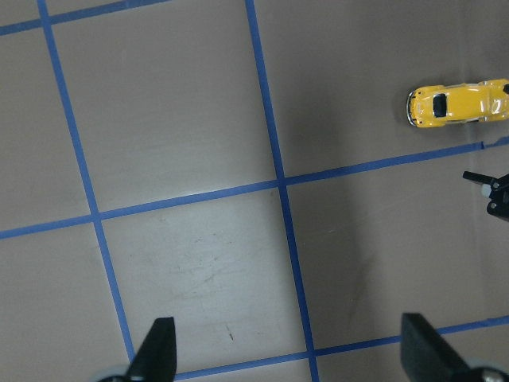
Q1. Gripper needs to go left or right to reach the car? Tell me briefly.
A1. Right, I think.

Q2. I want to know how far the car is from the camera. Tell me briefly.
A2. 416 mm from the camera.

